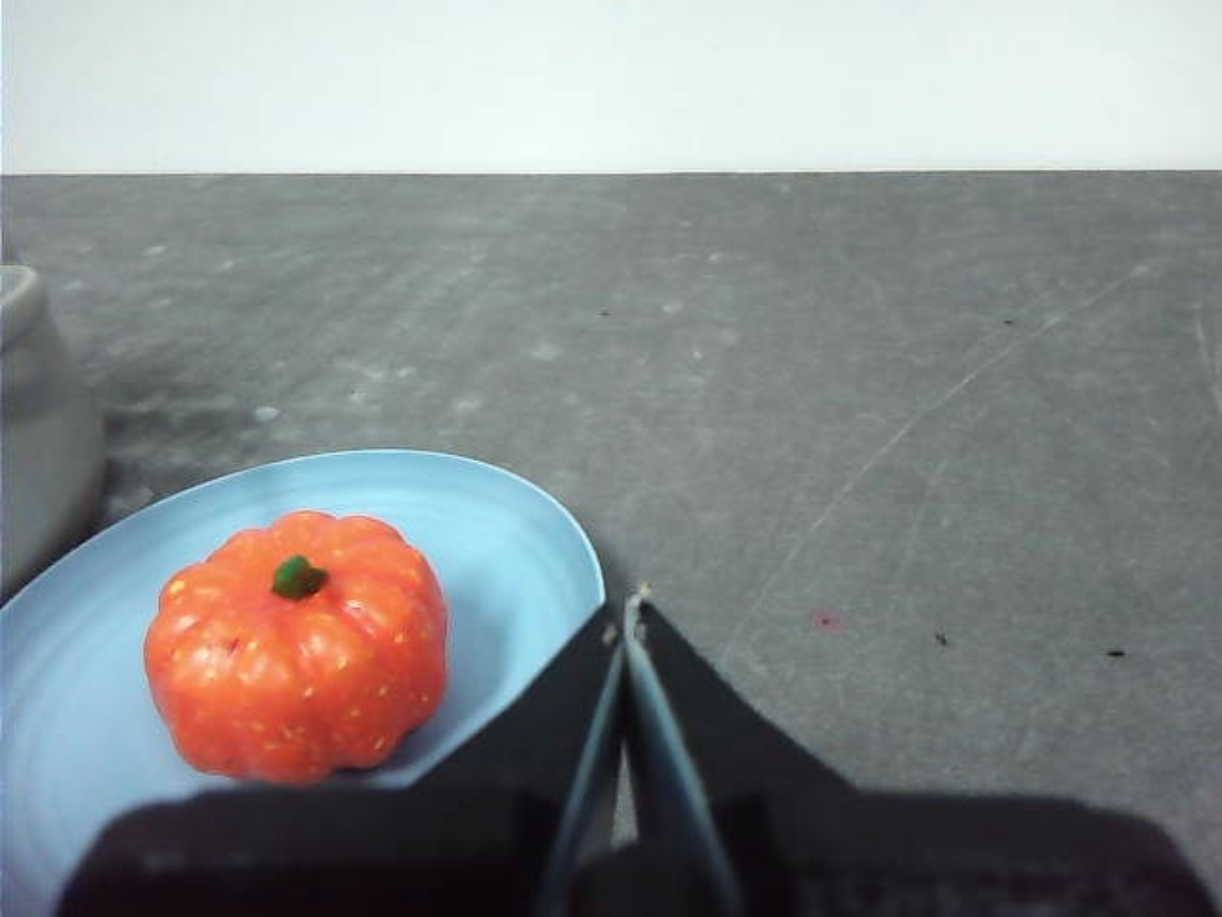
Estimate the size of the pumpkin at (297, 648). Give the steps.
Actual span ≈ 7.3 cm
Opposite edges: (265, 529), (331, 772)
Span in the image = √((331 − 265)² + (772 − 529)²) = 252 px
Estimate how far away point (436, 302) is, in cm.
53.4
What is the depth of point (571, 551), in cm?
30.1
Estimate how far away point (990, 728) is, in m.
0.253
